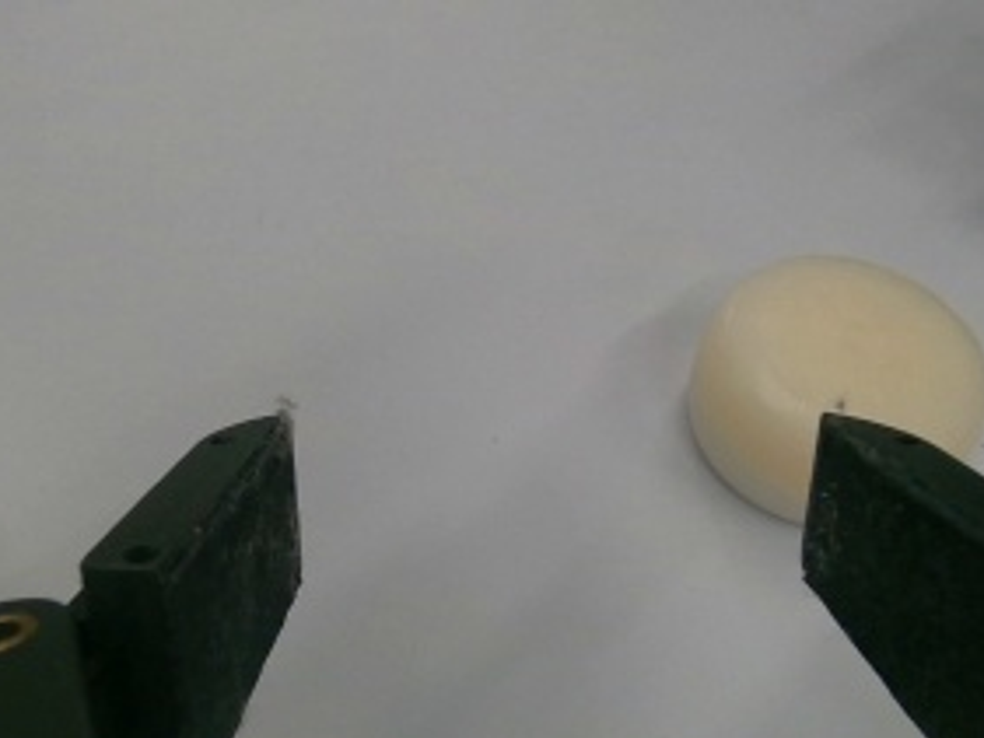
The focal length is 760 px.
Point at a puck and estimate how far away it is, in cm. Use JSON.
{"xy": [838, 379], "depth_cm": 17.0}
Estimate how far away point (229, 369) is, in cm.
21.1
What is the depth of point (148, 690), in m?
0.068
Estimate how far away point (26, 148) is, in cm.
26.4
